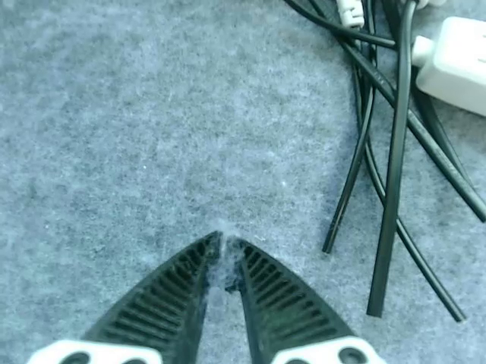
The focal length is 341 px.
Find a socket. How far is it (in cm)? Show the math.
Position in the image: (455, 63)
Opposite edges: (448, 17), (448, 103)
Size in the image = 103 - 17 = 86 px
True size ≈ 3.4 cm
Depth = focal length × true size / size in the image = 341 × 3.4 / 86 = 13.5 cm
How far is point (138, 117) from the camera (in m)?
0.154
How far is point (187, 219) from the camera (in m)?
0.146
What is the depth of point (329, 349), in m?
0.074
